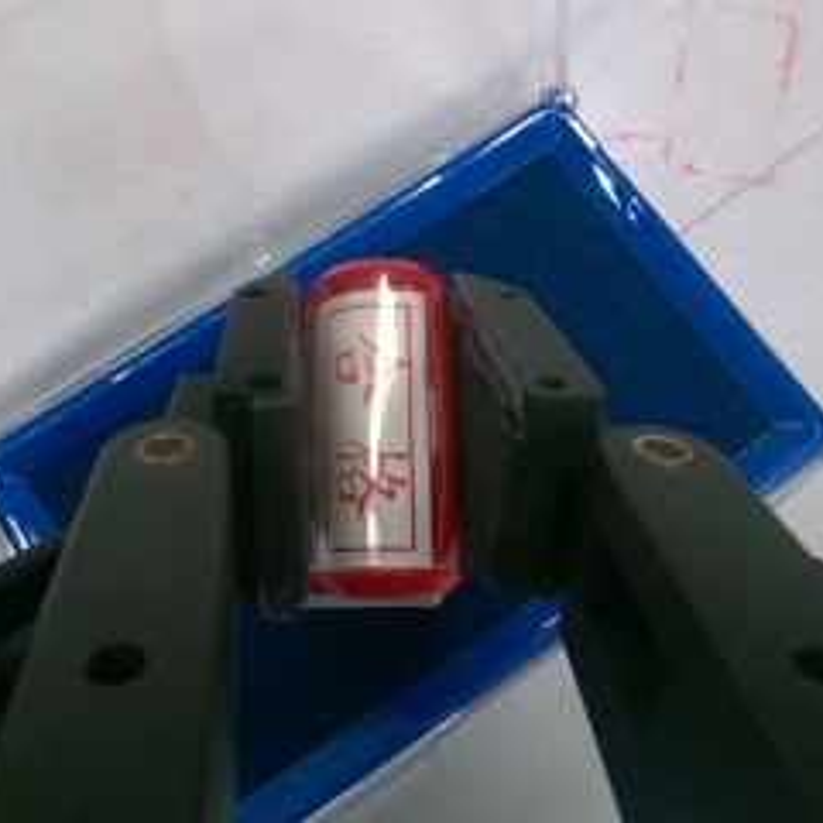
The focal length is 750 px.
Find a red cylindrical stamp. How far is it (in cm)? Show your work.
Location: (375, 306)
Edges: (374, 262), (387, 594)
Apparent size = sqrt((387 - 374)^2 + (594 - 262)^2) = 332 px
Actual size: about 4.7 cm
Distance from the camera = focal length * actual size / apparent size = 750 * 4.7 / 332 = 10.6 cm
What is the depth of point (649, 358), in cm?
13.4
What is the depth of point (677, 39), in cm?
16.5
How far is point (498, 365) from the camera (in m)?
0.089
